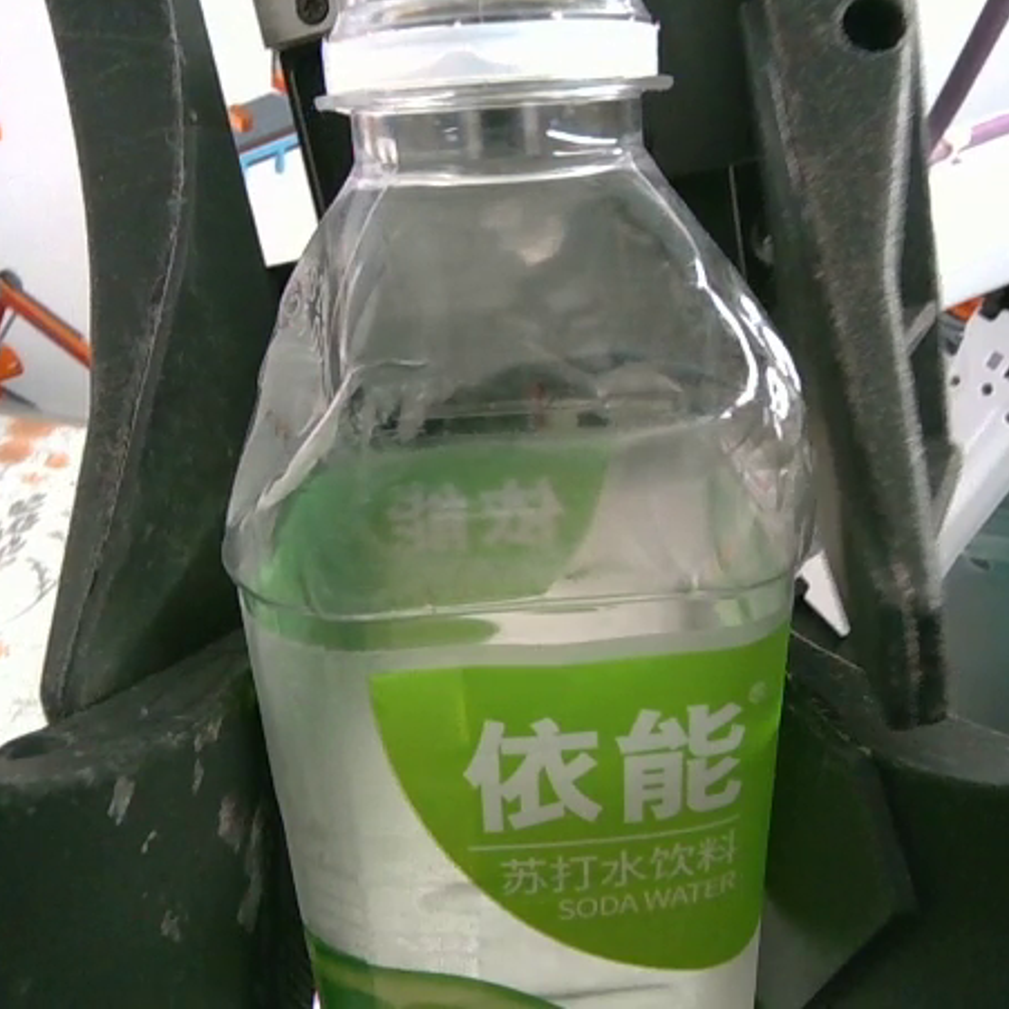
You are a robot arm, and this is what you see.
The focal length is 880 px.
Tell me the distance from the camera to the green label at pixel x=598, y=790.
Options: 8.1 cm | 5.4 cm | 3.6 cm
8.1 cm
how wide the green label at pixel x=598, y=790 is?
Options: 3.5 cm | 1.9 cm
3.5 cm
